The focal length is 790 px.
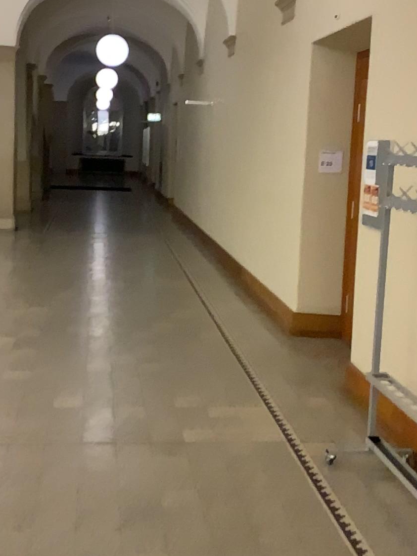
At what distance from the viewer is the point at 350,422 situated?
506 centimetres

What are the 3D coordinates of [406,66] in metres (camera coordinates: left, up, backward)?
(-1.22, 1.30, -4.74)

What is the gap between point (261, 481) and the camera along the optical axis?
13.7 ft

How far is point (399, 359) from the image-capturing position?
4.56 meters

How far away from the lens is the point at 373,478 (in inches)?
169

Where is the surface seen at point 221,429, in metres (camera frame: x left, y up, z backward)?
(-0.08, -0.91, -4.83)

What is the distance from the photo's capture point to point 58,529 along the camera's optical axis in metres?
3.60

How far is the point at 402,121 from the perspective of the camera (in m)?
4.81

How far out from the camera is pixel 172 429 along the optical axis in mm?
4799

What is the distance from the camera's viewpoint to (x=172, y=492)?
13.2 feet

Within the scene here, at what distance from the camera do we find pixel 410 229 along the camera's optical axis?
437 cm
